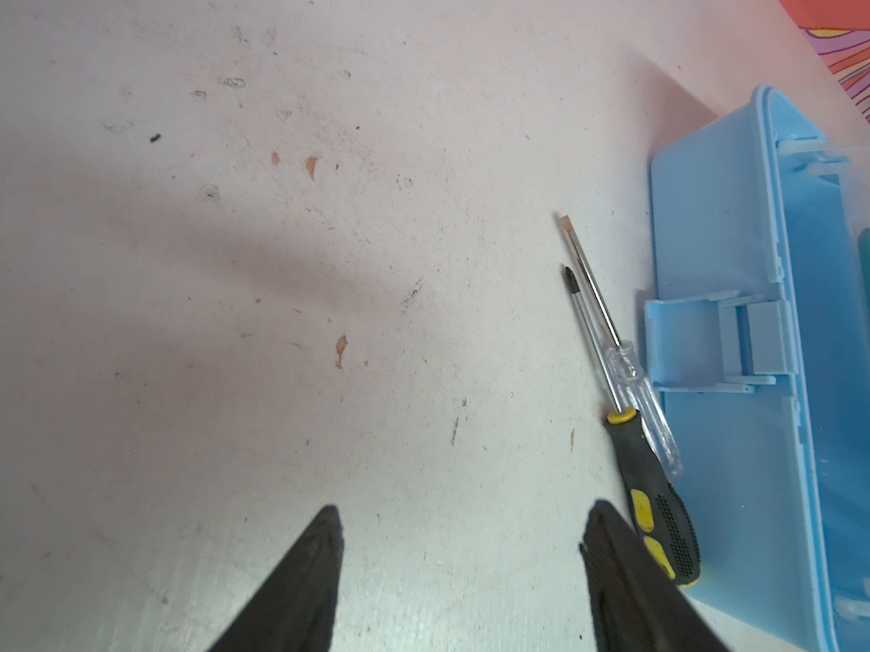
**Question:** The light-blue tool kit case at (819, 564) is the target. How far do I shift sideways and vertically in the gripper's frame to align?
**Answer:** Right 15.4 centimetres and down 9.3 centimetres

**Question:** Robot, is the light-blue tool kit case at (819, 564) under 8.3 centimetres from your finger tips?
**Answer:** No

